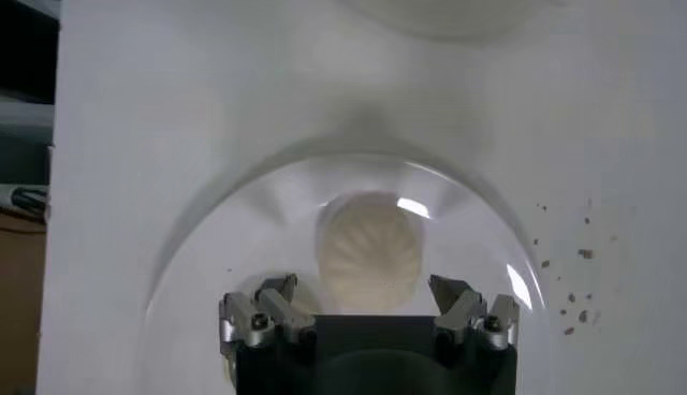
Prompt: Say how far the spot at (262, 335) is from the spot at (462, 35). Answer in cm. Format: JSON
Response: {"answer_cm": 28.2}

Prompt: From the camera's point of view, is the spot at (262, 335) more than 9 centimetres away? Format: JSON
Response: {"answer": true}

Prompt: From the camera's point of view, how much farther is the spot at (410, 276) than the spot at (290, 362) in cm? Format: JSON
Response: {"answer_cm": 15.4}

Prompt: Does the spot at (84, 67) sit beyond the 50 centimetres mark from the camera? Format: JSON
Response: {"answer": false}

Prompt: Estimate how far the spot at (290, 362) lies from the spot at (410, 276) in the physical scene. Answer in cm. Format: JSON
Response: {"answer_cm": 17.0}

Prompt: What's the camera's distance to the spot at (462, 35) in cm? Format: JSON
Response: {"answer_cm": 29.9}

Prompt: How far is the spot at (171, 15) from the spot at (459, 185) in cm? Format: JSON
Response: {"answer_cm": 26.0}

